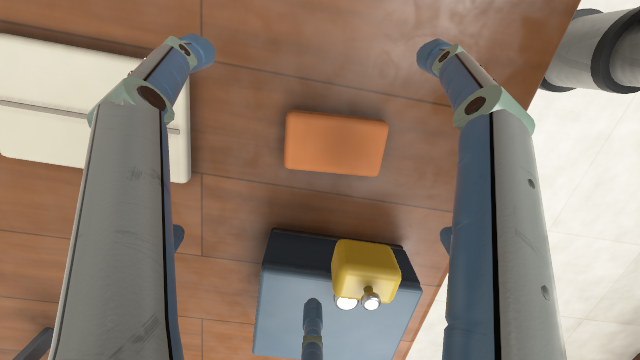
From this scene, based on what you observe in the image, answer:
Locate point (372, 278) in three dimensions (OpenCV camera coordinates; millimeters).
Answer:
(43, 82, 220)

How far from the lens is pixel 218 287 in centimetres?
43.5

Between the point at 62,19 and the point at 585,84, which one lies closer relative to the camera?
the point at 62,19

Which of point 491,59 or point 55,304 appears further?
point 55,304

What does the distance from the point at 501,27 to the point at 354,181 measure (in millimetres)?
235

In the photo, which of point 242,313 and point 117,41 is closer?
point 117,41

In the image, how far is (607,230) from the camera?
1435 millimetres

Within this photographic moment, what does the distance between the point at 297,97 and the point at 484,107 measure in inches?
10.58

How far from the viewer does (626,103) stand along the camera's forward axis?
1.158 m

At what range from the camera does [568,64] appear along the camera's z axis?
45.0 centimetres

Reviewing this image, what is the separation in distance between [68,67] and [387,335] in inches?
18.94

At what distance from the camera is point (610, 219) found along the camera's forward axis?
1406 millimetres

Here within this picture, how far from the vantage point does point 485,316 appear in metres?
0.038

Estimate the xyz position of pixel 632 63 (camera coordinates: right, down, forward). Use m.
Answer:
(0.432, -0.161, 0.367)

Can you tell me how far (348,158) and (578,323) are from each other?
2387 mm

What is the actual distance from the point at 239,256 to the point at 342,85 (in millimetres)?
291

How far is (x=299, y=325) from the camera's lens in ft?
1.108

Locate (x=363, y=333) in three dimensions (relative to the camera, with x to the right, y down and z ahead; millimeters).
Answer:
(57, 200, 346)

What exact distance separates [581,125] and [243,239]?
1.556 m

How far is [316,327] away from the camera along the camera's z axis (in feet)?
0.610

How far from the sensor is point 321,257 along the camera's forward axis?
34.2 centimetres
